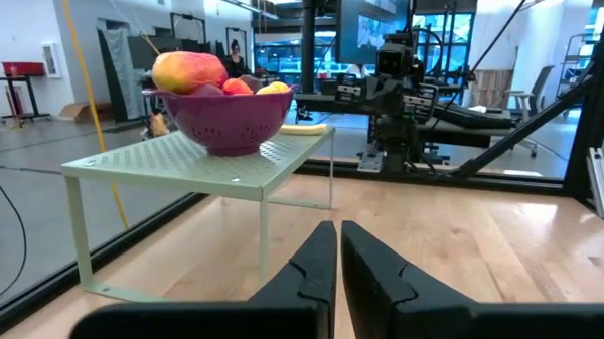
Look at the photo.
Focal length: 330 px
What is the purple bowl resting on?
A pale green perforated rack
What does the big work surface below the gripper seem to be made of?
Light-colored wood
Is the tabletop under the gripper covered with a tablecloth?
No, the tabletop is bare.
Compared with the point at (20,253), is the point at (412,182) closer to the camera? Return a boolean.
True
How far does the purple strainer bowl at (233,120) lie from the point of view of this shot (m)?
0.33 meters.
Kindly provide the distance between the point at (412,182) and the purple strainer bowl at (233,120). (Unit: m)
0.52 meters.
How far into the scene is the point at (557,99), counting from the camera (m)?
0.63 meters.
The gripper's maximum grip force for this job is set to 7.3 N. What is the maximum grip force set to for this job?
7.3 N
